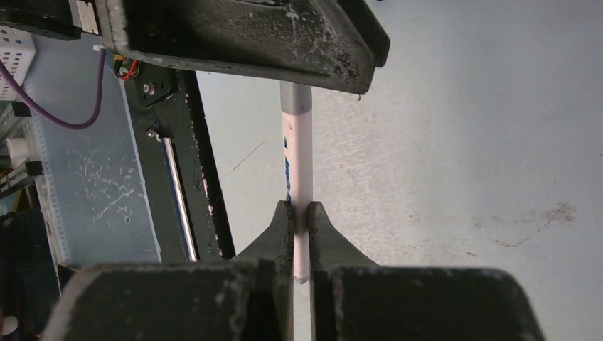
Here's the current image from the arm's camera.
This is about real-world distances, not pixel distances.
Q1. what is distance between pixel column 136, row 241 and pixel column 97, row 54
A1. Approximately 27.3 cm.

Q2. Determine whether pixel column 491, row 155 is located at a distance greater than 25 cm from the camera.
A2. No.

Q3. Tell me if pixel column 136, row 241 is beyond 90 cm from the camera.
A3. No.

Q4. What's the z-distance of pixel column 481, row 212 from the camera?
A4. Approximately 18.4 cm.

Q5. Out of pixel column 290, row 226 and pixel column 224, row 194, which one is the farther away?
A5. Pixel column 224, row 194.

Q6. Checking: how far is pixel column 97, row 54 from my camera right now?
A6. Approximately 43.2 cm.

